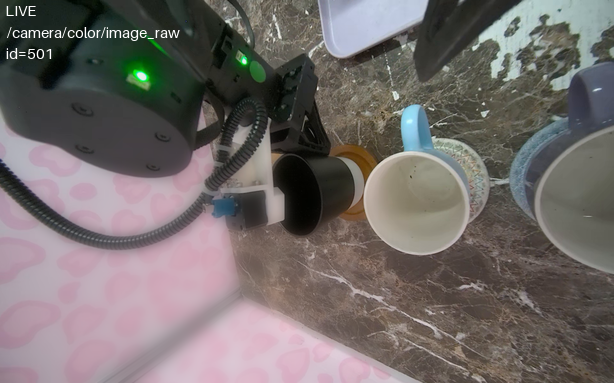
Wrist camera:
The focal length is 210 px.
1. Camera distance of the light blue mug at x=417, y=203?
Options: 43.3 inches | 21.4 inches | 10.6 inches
10.6 inches
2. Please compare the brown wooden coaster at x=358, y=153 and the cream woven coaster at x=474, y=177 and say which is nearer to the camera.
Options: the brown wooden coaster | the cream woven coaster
the cream woven coaster
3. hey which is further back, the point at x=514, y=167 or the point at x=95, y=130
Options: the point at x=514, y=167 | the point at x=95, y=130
the point at x=514, y=167
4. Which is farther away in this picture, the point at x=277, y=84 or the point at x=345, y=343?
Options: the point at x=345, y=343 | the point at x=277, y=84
the point at x=345, y=343
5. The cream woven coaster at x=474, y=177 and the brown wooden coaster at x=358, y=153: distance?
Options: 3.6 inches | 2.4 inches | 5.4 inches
5.4 inches
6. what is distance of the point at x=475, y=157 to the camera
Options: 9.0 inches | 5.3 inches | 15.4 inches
9.0 inches
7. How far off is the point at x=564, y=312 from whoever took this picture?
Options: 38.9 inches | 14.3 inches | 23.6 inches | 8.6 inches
8.6 inches
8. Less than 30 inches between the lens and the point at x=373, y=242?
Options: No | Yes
Yes
